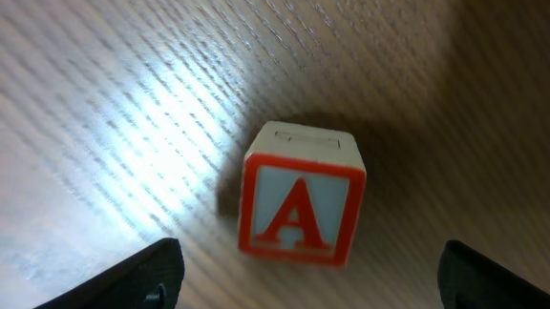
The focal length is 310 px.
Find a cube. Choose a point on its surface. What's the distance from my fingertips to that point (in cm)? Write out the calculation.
Where the fingertips would meet: at (304, 256), depth ≈ 9.5 cm
Cube: at (304, 168), depth ≈ 7.5 cm
Forward = object depth - fingertip depth = 7.5 - 9.5 = -2.0 cm
Right of the fingertips ≈ 0.0 cm
Down from the fingertips ≈ -2.8 cm
Straight-line distance = √(forward² + right² + down²) = √((-2.0)² + 0.0² + (-2.8)²) = 3.4 cm
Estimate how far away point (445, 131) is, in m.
0.10
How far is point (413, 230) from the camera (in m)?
0.12
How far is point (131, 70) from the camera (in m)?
0.10
